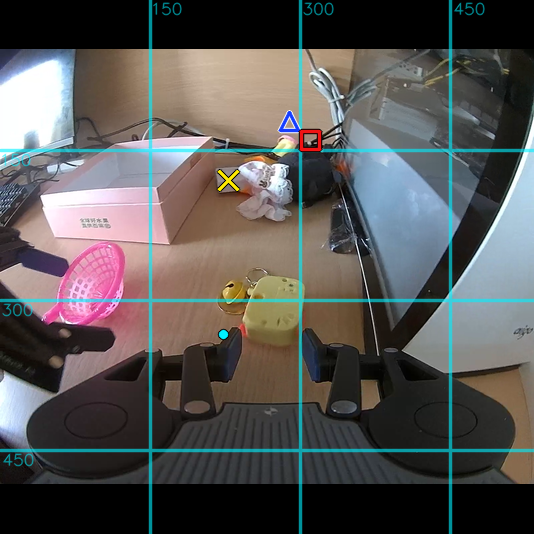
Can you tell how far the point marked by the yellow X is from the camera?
32.3 centimetres

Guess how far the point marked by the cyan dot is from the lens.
18.4 centimetres

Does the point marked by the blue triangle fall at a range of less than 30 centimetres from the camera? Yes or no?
No

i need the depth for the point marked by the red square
42.8 centimetres

